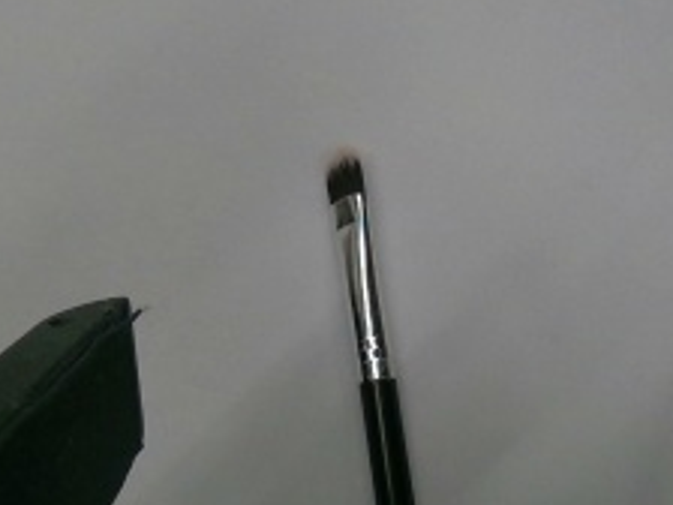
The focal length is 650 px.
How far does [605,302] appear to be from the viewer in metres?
0.135

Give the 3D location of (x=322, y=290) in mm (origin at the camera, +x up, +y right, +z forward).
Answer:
(-8, -3, 143)

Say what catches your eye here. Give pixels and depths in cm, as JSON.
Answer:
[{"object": "slim black makeup brush", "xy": [374, 365], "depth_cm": 13.5}]

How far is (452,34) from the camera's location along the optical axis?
162mm

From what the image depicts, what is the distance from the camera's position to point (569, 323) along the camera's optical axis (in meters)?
0.135

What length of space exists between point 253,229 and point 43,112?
65 mm

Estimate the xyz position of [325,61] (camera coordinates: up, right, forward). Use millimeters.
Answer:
(47, -2, 163)

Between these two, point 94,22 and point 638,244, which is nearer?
point 638,244

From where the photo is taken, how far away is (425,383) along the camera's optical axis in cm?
13.4

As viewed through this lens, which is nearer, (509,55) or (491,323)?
(491,323)

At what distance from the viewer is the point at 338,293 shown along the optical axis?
0.469ft

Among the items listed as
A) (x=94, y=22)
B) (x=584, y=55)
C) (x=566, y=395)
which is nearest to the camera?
(x=566, y=395)

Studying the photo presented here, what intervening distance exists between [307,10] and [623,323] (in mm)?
107

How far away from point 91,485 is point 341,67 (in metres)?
0.116

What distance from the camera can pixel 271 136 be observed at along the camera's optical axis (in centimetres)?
15.8

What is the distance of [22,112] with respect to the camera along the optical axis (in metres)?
0.169

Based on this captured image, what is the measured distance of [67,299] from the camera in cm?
15.0

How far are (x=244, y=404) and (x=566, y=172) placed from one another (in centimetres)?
8.7
